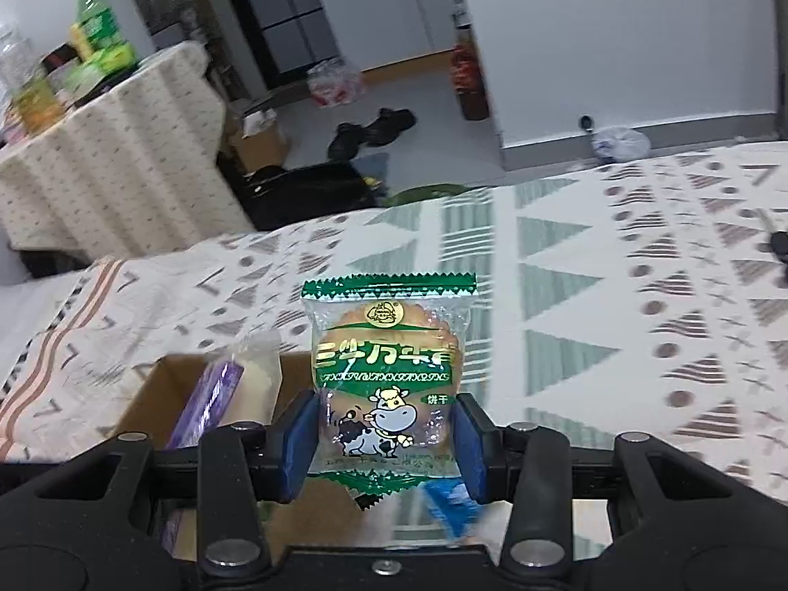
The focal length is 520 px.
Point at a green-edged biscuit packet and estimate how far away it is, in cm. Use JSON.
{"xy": [389, 370], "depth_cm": 14.3}
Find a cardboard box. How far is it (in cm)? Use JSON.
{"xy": [154, 398], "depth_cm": 36.0}
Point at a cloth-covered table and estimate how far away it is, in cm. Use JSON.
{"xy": [115, 160], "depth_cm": 84.9}
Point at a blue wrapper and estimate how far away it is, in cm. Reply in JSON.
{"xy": [453, 505], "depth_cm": 28.9}
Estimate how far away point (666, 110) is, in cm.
137.1
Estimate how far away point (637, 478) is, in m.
0.072
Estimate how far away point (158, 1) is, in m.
2.711
